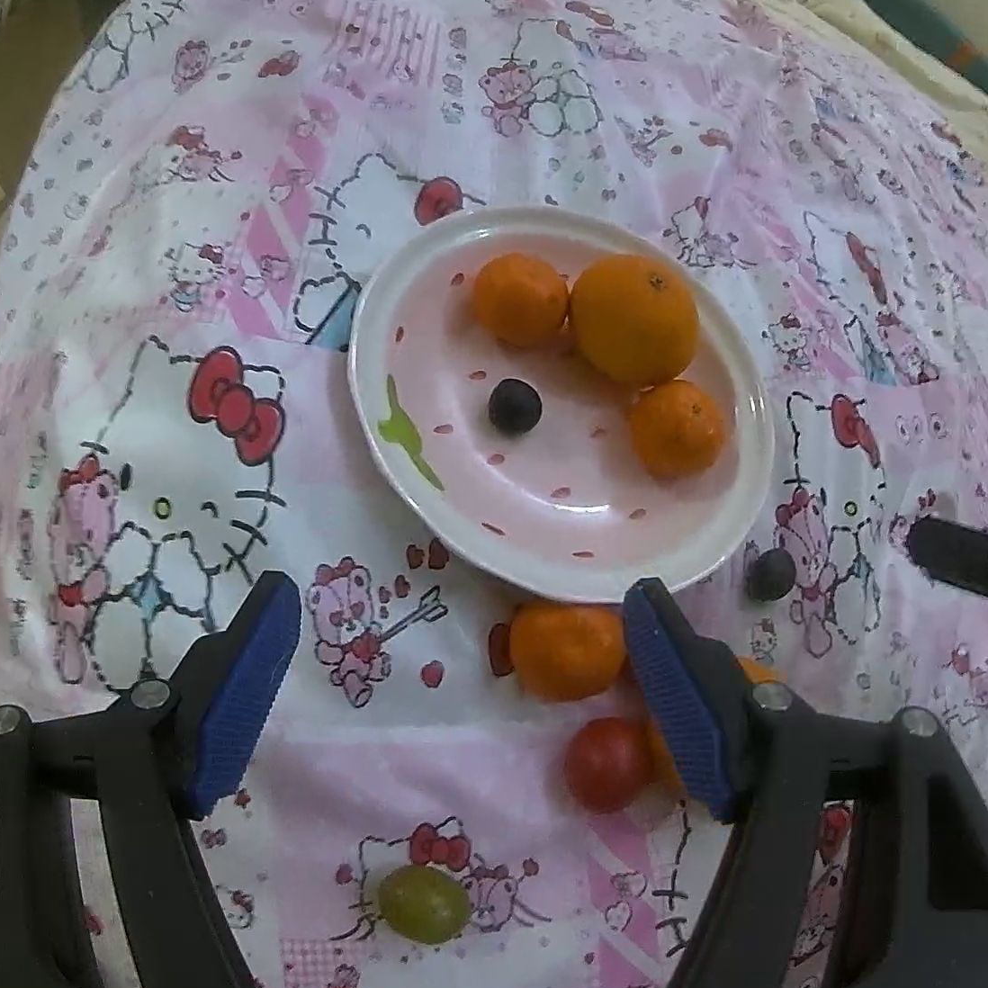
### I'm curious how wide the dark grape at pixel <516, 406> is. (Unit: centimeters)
2.3

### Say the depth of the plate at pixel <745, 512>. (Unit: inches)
8.6

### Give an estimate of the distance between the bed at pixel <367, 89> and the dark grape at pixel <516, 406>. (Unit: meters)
0.235

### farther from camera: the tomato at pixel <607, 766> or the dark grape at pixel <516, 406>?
dark grape

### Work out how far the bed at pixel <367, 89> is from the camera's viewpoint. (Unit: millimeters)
300

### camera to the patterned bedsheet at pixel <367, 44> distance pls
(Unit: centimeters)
30.8

